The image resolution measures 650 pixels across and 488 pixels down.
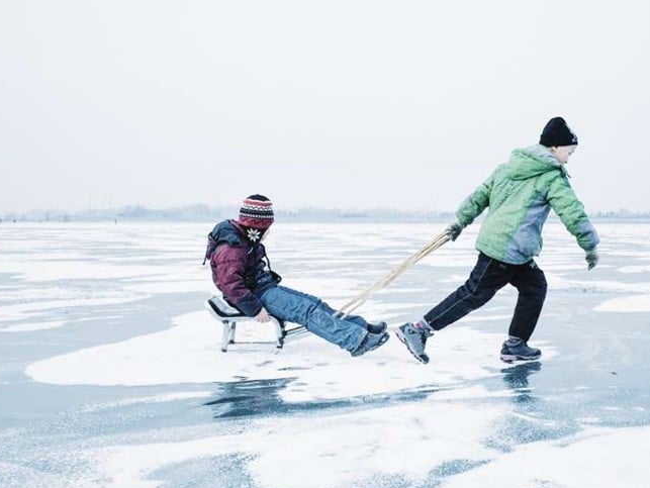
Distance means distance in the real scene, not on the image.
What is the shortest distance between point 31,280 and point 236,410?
901 cm

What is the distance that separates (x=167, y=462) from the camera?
317 cm

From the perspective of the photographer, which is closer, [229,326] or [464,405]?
[464,405]

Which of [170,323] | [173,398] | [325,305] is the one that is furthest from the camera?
[170,323]

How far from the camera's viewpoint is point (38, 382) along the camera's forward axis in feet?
15.6

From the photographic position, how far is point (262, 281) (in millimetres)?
5399

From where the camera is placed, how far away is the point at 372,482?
2.84m

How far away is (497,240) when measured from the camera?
5.11 m

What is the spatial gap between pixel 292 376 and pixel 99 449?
167cm

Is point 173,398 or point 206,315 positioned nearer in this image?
point 173,398

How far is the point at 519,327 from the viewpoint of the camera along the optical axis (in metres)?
5.21

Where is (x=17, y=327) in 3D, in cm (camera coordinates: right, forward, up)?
(-288, 707, -80)

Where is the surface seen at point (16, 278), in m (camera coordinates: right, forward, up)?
(-5.06, 12.38, -0.57)

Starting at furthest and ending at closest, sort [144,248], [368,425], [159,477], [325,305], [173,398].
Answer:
[144,248] → [325,305] → [173,398] → [368,425] → [159,477]

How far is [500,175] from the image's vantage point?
5231mm

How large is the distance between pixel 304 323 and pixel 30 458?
2.28 m

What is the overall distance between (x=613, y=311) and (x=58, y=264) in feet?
38.7

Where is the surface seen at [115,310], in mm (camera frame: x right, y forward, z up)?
(-2293, 8180, -739)

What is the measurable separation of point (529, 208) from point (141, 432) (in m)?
2.98

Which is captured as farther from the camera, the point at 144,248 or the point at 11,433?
the point at 144,248

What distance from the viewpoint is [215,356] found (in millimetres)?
5504

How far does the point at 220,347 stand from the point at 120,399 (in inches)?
60.1

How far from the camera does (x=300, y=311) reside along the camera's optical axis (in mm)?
5199
